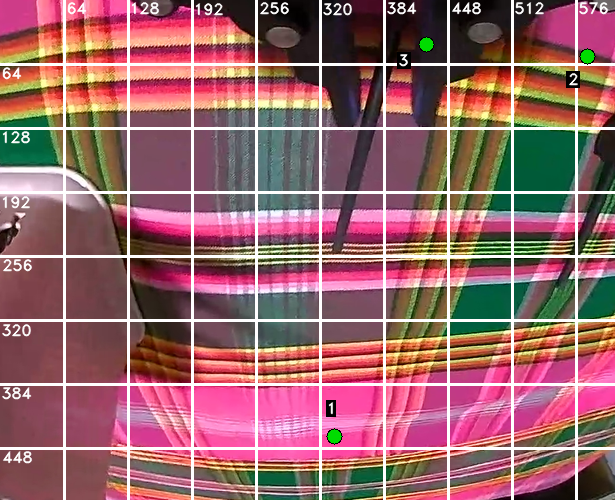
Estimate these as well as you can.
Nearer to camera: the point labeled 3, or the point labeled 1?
the point labeled 3
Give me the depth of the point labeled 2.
10.7 cm
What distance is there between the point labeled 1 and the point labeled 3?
24.6 cm
